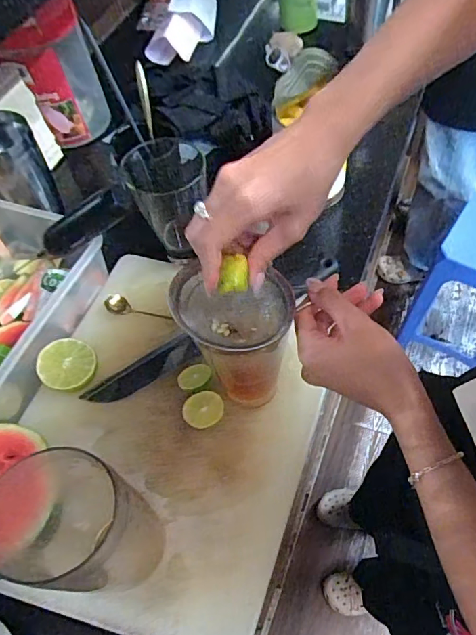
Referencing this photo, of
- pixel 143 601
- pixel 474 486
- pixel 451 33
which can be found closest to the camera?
pixel 474 486

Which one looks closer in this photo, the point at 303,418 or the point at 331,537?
the point at 303,418

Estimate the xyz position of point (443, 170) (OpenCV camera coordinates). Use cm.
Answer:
(56.9, -39.2, 126.7)

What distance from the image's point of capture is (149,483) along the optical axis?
44.0cm

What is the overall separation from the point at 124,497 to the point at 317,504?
1.019 metres

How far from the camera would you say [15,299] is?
591mm

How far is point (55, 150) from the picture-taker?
77.5cm

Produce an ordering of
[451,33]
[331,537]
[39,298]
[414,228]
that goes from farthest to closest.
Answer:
[414,228] > [331,537] > [39,298] > [451,33]

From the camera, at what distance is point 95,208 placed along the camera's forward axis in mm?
534

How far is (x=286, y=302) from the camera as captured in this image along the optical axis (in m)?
0.386

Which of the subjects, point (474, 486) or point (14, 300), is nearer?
point (474, 486)

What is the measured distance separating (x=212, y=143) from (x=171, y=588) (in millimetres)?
614

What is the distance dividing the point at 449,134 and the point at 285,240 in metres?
1.073

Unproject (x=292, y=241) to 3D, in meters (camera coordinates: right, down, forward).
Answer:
(0.044, -0.055, 0.355)

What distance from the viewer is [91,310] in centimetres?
57.8

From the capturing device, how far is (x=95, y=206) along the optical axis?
534 mm

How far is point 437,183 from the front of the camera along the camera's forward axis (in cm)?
129.9

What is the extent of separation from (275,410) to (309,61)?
0.405m

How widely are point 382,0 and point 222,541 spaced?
888 mm

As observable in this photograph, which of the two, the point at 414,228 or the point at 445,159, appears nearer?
the point at 445,159

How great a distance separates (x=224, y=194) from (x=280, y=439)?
24.9 centimetres

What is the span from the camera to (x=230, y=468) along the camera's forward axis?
1.448 feet

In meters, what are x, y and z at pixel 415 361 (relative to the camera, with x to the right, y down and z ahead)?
(0.591, 0.146, 1.439)
